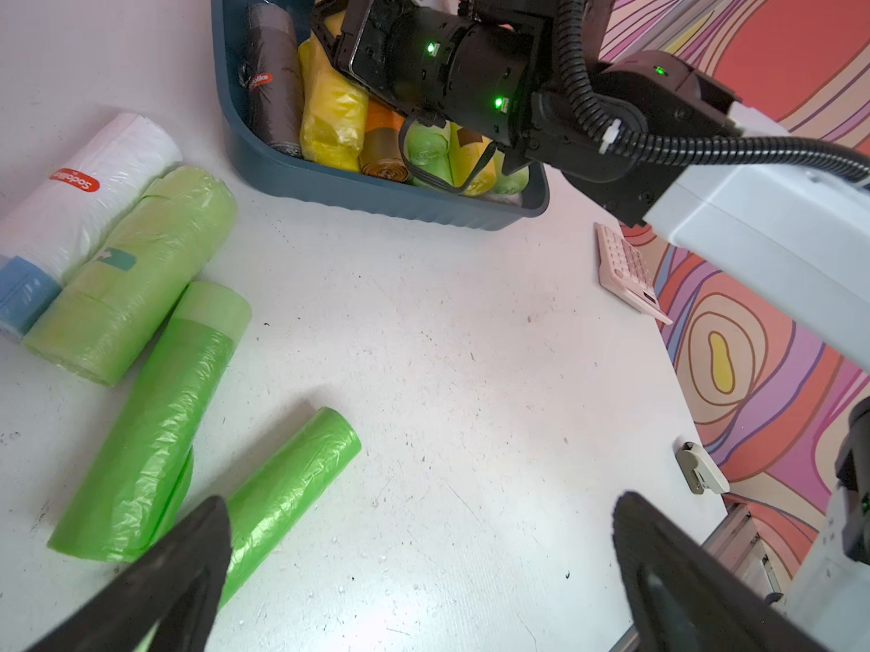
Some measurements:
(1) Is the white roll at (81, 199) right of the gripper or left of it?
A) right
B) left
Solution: B
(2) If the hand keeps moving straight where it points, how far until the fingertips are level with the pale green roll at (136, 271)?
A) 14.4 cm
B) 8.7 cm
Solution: A
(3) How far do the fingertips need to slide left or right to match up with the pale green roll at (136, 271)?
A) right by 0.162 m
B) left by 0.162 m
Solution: B
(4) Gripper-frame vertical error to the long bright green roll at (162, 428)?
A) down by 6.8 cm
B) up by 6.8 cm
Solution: A
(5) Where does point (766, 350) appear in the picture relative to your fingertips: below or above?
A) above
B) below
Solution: A
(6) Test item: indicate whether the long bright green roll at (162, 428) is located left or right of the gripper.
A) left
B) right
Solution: A
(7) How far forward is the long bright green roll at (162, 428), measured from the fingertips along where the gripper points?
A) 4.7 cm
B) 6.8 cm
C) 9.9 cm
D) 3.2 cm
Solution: C
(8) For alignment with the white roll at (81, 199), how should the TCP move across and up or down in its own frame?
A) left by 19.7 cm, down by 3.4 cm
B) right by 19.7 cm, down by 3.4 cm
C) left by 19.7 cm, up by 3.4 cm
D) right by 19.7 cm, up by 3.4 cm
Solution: C
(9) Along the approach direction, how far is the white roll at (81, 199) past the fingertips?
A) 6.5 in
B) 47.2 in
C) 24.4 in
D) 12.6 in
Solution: A
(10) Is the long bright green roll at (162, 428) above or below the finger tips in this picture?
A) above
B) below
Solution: A
